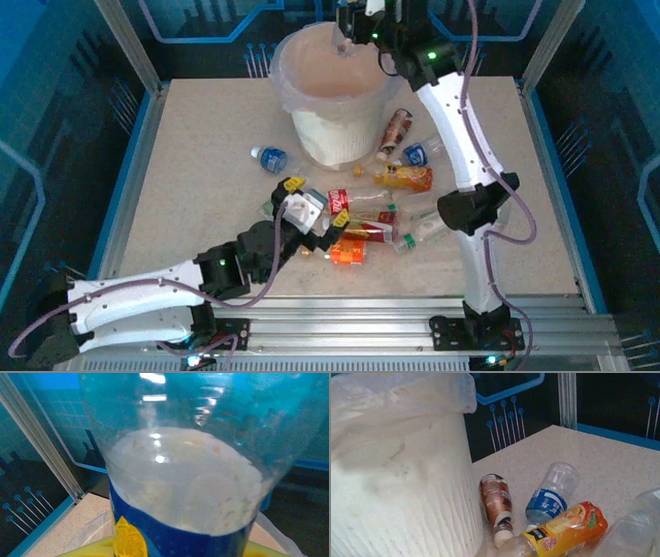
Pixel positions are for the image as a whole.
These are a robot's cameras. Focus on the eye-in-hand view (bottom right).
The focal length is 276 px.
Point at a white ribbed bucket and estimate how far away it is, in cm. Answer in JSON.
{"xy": [385, 519], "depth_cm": 28.1}
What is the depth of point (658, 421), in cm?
66.8
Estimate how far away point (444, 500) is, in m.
0.32
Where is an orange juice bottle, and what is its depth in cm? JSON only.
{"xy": [558, 535], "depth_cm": 39.5}
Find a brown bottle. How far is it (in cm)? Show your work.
Position in the image: (497, 501)
Endpoints: (486, 512), (512, 506)
Size in the image = √((512 − 486)² + (512 − 506)²) = 27 px
True size ≈ 4.9 cm
Distance = focal length × true size ÷ size in the image = 276 × 4.9 ÷ 27 = 50.1 cm
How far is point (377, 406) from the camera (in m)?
0.22
